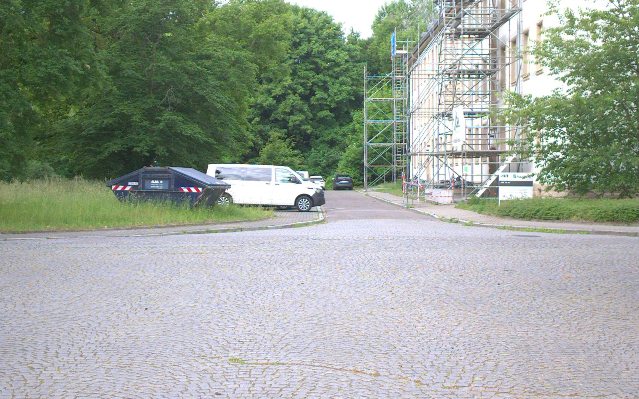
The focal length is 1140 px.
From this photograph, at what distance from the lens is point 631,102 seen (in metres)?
35.0

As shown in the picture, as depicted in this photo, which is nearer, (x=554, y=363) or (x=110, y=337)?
(x=554, y=363)

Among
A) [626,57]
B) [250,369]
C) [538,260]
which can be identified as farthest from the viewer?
[626,57]

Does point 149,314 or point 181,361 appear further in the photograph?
point 149,314

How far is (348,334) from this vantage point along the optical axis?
10.5 metres

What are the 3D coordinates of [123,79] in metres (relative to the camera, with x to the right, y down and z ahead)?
(-10.84, -6.41, 63.75)

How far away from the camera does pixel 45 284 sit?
15837 millimetres

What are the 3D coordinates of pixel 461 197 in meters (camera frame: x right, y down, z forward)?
(6.62, 0.08, 52.36)

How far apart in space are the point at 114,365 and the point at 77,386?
886 mm

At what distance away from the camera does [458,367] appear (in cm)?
888

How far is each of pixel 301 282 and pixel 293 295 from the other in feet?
5.23

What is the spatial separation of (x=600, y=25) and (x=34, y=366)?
109ft

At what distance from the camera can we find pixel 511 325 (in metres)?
11.6

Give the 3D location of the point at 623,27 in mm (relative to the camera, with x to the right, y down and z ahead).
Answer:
(9400, -5114, 34968)

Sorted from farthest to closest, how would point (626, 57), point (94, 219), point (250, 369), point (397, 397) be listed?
point (626, 57)
point (94, 219)
point (250, 369)
point (397, 397)

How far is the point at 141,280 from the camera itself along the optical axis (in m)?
16.1

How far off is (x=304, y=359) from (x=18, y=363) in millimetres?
2279

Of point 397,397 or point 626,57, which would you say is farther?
point 626,57

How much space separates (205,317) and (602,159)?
2576cm

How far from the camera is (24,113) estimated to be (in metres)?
50.8

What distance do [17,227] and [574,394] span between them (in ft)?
78.1

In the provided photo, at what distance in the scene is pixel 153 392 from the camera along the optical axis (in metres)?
7.88

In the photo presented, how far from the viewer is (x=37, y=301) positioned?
13.5 m
